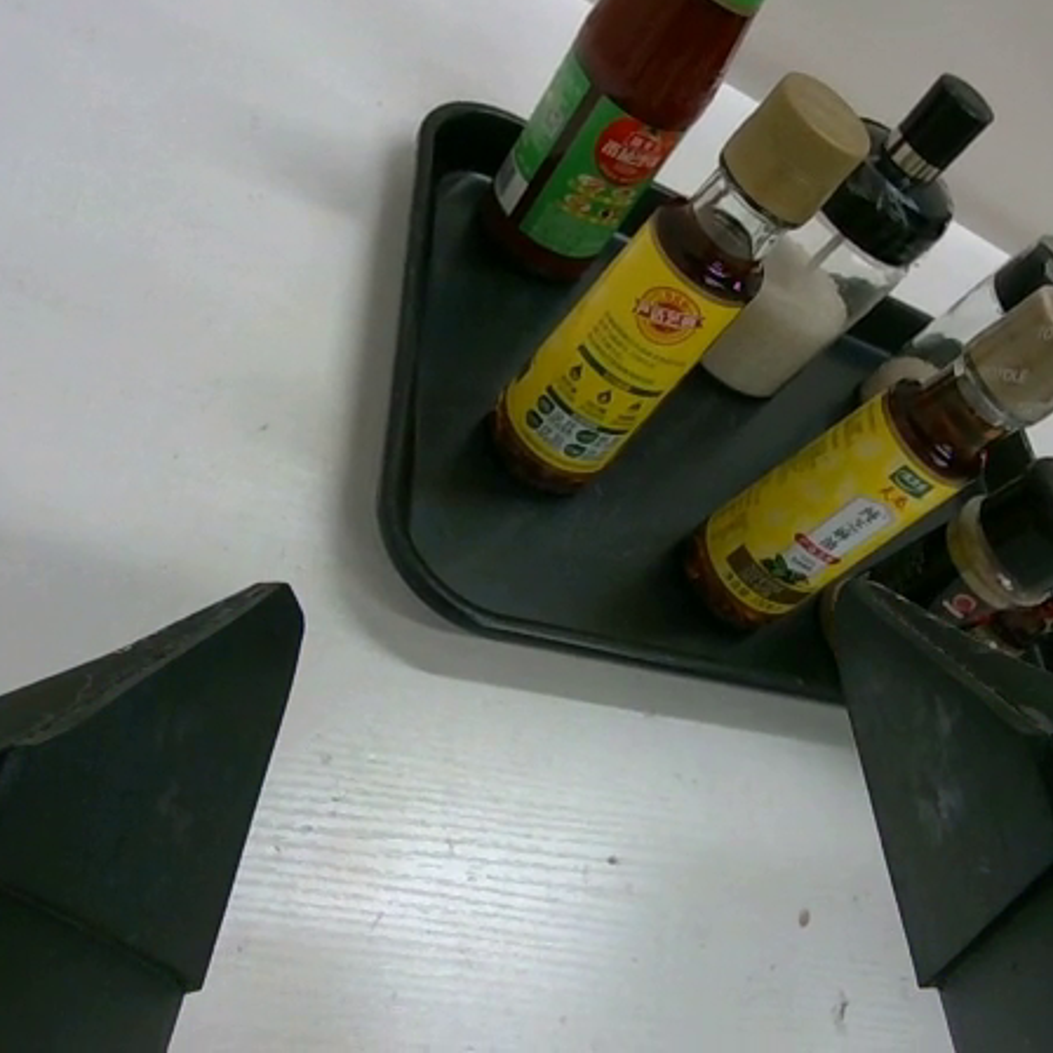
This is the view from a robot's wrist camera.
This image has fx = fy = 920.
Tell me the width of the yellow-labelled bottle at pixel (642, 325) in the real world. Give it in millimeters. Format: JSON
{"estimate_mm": 36}
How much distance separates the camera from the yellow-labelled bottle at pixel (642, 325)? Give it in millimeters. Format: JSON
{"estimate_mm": 258}
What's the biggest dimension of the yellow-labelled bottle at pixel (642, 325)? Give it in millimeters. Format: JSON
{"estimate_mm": 150}
